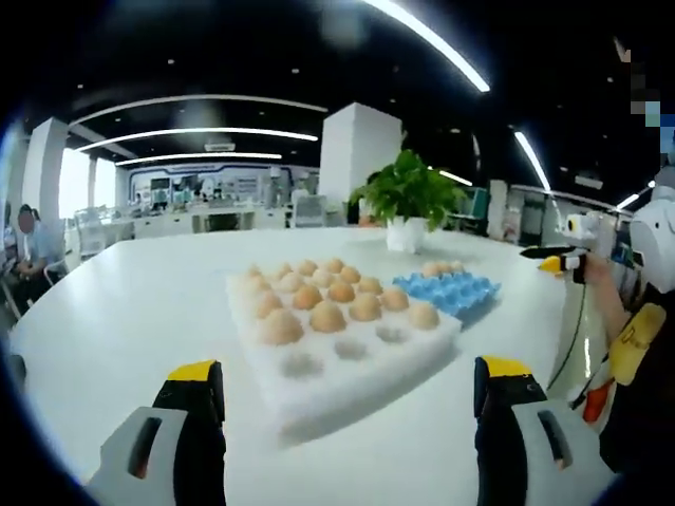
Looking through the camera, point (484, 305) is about 35.4 centimetres away.
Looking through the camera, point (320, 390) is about 15.0 centimetres away.
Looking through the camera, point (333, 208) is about 326.8 centimetres away.
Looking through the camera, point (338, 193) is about 360.4 centimetres away.
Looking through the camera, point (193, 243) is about 72.9 centimetres away.
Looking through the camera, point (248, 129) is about 419.5 centimetres away.
